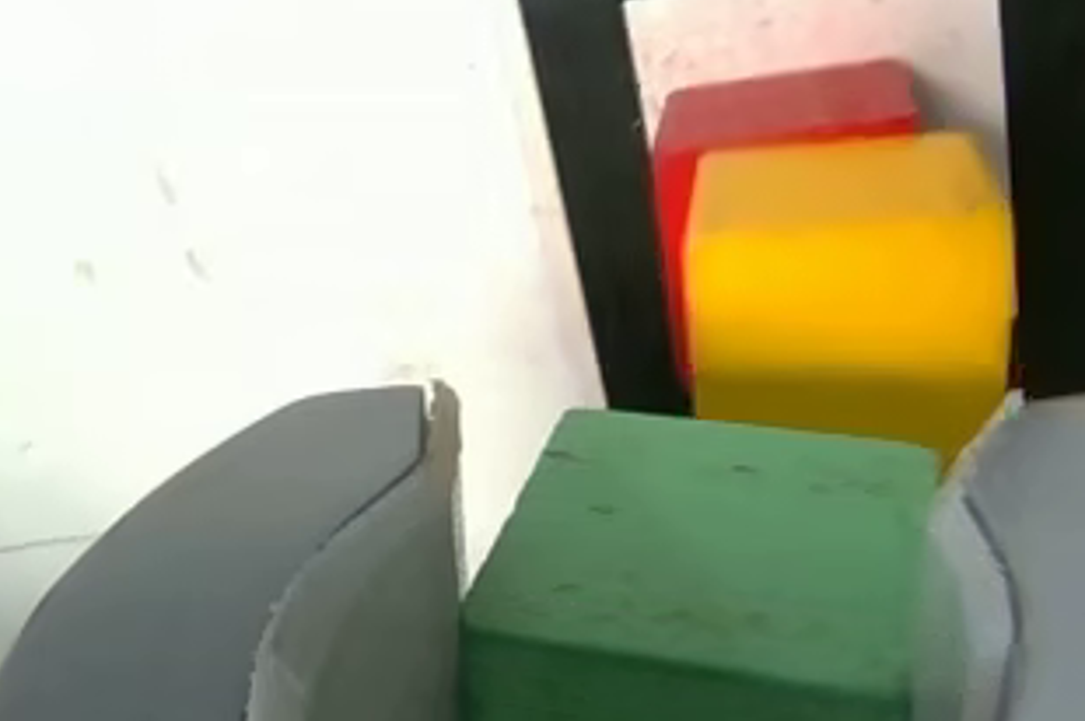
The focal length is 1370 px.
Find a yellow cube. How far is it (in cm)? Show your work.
Location: (848, 267)
Edge pixels: (687, 299), (1013, 299)
Size in pixels = 1013 - 687 = 326 px
True size ~ 4.2 cm
Distance = focal length * true size / size in pixels = 1370 * 4.2 / 326 = 17.7 cm
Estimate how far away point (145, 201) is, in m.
0.28
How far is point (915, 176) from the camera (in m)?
0.19
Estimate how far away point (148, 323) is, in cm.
28.9
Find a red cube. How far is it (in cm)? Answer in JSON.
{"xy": [834, 103], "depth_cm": 21.6}
